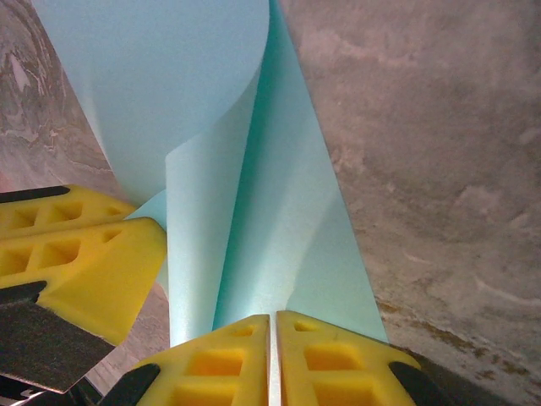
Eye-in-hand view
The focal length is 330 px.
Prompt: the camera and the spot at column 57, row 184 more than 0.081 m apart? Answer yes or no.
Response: Yes.

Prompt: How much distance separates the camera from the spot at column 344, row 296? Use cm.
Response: Roughly 7.4 cm.

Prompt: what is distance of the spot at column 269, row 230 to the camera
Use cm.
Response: Roughly 8.3 cm.

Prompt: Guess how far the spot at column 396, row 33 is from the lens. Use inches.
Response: Roughly 1.9 in.

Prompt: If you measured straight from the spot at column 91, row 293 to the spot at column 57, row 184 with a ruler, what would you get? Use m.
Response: Roughly 0.130 m.

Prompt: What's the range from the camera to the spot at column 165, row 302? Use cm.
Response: Roughly 14.8 cm.

